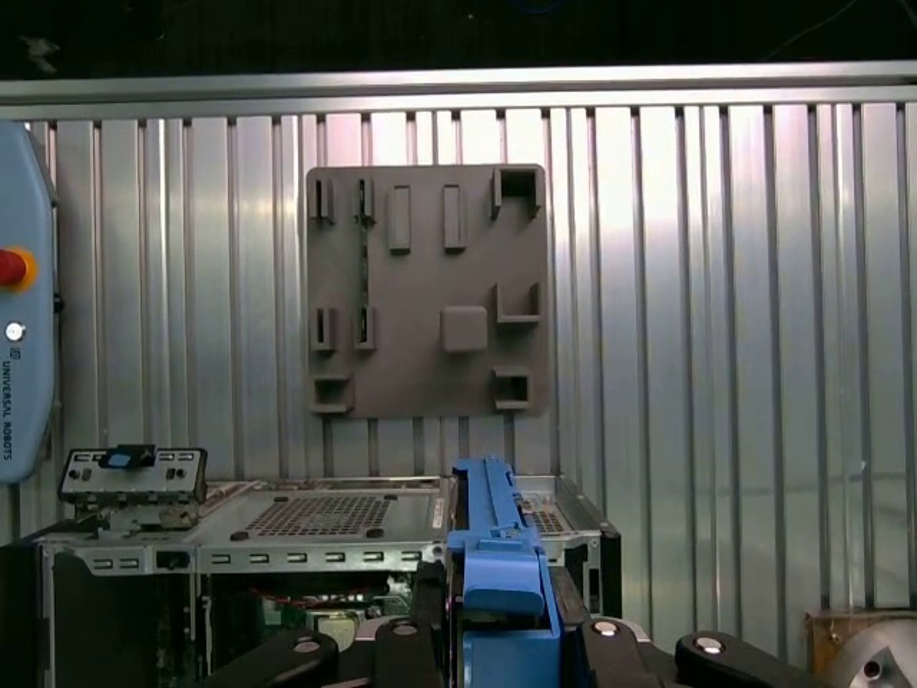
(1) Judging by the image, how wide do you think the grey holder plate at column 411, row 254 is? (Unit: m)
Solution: Roughly 0.20 m.
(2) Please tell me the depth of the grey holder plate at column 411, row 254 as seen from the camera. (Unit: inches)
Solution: Roughly 19 in from the viewpoint.
